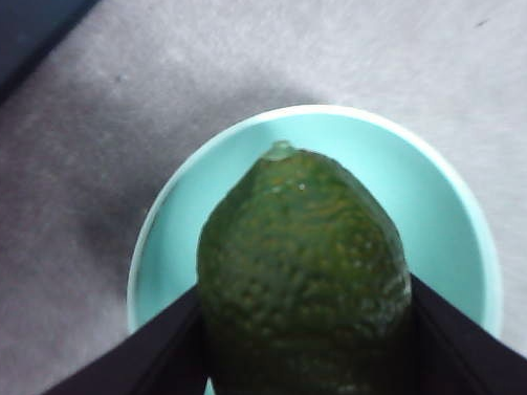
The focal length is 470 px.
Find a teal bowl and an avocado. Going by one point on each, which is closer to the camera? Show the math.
Teal bowl: at (439, 219), depth: about 18.2 cm
Avocado: at (304, 277), depth: about 8.3 cm
Comparison: 8.3 < 18.2
Closer: avocado
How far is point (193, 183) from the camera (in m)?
0.162
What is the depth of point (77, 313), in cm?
19.0
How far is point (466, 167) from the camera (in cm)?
23.7
